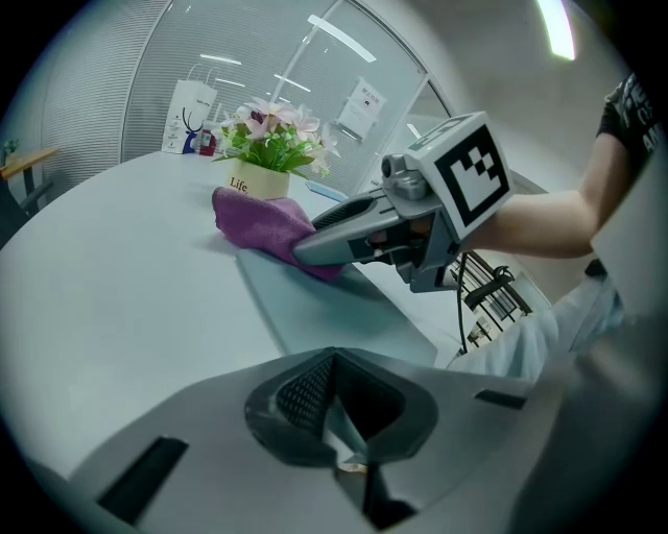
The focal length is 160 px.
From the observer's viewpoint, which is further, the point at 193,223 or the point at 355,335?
the point at 193,223

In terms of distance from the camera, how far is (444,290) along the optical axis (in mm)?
159

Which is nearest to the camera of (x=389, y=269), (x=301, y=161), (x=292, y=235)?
(x=292, y=235)

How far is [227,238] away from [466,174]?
0.236 metres

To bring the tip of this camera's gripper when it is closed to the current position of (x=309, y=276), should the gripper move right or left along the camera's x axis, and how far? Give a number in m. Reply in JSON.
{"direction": "left", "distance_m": 0.035}

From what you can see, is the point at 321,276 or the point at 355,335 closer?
the point at 355,335

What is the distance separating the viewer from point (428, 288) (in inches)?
6.28

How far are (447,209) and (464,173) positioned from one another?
26 mm

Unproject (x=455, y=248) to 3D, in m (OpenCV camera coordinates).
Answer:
(0.094, -0.016, 0.104)

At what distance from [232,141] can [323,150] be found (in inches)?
5.79

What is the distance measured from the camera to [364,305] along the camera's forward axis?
17.8 centimetres

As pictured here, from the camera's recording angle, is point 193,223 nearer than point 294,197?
Yes

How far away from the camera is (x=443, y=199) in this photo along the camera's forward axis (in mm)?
83

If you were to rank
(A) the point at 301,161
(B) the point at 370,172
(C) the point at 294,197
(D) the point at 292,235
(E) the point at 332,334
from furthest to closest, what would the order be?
(B) the point at 370,172, (C) the point at 294,197, (A) the point at 301,161, (D) the point at 292,235, (E) the point at 332,334

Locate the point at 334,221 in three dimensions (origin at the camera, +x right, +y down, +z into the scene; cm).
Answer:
(0.1, -5.3, 17.3)

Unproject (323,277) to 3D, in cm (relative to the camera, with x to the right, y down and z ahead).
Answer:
(-1.2, 1.0, 17.3)

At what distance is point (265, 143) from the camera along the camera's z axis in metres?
0.187

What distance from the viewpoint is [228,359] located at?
83 millimetres

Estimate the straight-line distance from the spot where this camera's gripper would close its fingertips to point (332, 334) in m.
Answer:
0.020

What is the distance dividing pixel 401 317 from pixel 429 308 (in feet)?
0.424

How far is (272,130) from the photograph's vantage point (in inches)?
6.94

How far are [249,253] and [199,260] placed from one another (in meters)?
0.051

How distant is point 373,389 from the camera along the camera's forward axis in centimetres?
6.4

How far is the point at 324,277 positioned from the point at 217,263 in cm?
11.2

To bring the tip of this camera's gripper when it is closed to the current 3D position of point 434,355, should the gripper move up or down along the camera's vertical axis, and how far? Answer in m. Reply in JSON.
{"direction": "down", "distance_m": 0.052}

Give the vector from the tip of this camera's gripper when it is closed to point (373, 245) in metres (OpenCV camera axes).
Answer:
(0.025, -0.073, 0.018)

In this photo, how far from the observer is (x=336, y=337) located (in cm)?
12.7
